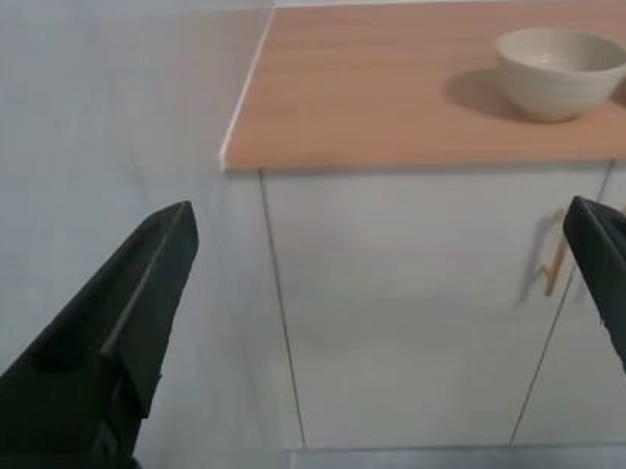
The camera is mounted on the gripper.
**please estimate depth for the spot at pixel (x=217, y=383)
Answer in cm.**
around 51 cm

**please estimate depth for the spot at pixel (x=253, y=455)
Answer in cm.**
around 67 cm

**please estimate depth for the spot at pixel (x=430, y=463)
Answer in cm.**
around 96 cm

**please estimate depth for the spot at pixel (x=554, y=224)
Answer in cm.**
around 61 cm

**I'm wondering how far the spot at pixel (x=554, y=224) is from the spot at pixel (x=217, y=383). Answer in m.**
around 0.44 m

